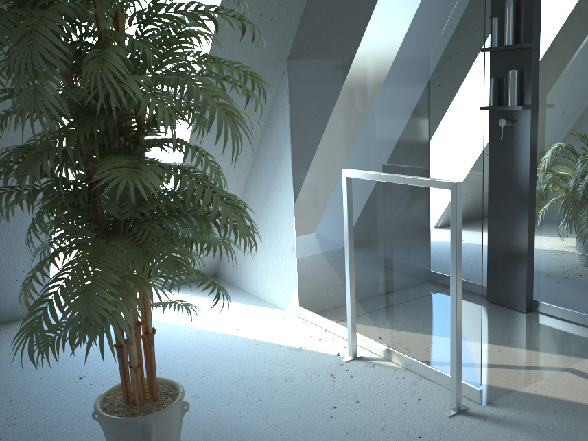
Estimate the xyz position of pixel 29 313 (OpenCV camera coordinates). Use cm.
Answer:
(-72, 25, 164)

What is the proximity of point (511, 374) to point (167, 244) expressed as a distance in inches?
64.4

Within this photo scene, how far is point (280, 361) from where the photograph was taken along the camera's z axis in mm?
2770

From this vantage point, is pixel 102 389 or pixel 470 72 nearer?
pixel 470 72

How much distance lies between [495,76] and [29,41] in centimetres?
244

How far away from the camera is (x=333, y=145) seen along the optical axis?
2.84 metres

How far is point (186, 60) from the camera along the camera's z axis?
1.78 m

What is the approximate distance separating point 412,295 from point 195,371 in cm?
101

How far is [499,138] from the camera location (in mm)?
3200

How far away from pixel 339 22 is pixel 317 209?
895mm

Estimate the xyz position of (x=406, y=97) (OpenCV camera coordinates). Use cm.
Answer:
(44, -49, 240)

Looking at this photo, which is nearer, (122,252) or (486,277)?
(122,252)

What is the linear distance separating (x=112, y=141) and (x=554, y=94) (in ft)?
7.21

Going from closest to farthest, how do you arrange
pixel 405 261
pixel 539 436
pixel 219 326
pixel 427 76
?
pixel 539 436
pixel 427 76
pixel 405 261
pixel 219 326

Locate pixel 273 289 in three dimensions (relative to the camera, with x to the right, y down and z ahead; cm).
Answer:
(-12, 40, 351)

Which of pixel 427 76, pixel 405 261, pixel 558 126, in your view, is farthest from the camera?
pixel 558 126

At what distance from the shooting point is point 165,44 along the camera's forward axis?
5.82 feet

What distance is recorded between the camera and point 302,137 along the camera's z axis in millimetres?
3042

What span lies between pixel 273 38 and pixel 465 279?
1464mm

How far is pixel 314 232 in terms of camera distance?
10.1ft

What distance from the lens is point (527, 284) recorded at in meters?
3.21

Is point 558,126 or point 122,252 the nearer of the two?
point 122,252

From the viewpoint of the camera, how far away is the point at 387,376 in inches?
102
